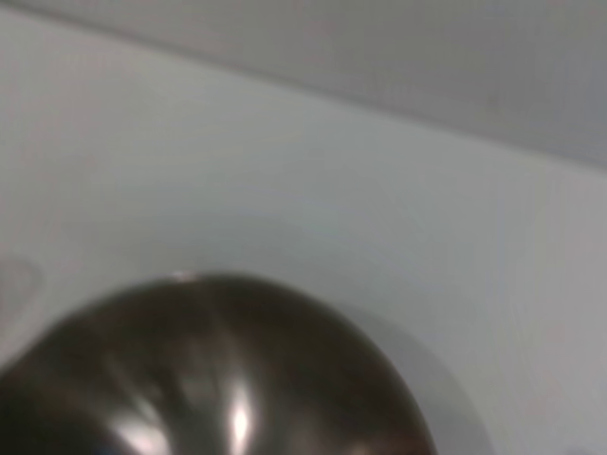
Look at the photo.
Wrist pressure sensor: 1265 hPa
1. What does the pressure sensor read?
The pressure sensor reads 1265 hPa.
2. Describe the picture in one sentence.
A blurry close-up shows a dark, shiny, rounded object at the bottom left against a plain pale grey surface, with a darker grey area across the top.
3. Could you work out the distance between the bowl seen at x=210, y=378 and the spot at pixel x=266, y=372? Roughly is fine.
around 3 cm
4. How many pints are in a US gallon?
8 US pints
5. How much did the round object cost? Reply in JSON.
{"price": null, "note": "can't tell from the photo"}
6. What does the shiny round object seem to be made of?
Polished metal, it seems
